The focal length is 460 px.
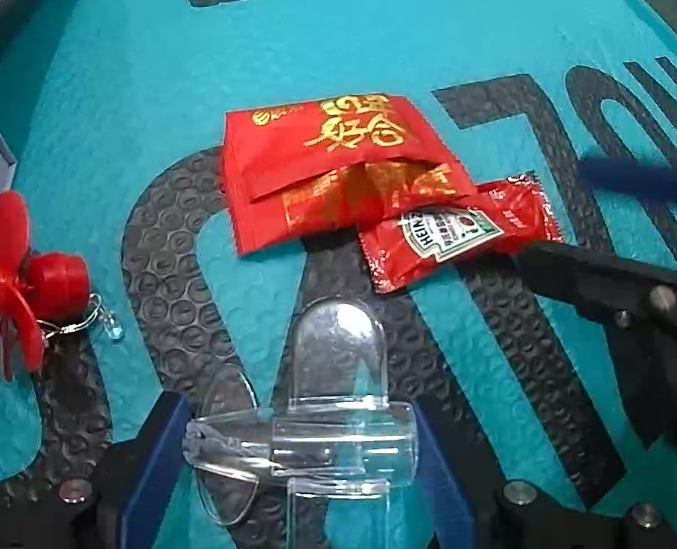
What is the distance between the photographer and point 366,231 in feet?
0.493

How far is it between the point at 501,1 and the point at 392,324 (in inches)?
9.17

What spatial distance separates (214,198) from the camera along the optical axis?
14.7 centimetres

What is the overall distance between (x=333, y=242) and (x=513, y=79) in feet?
0.461

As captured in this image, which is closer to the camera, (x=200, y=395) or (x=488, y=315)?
(x=200, y=395)

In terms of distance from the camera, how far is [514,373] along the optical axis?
0.145 m

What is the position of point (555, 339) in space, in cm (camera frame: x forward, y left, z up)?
(15.3, -7.9, -2.3)

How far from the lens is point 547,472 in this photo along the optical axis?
5.21 inches

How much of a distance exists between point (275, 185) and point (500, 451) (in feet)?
0.364

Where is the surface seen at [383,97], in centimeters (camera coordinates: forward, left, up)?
(15.6, -1.7, 6.4)

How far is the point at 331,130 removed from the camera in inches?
5.61

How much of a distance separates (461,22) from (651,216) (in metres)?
0.144

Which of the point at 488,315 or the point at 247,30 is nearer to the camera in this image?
the point at 488,315

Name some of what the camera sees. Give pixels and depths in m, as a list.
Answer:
- small red fan (24, 284): 0.102 m

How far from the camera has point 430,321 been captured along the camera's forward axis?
0.479 feet

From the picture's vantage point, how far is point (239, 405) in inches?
4.88

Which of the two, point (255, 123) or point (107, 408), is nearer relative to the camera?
point (107, 408)

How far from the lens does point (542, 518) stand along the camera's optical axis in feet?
0.225
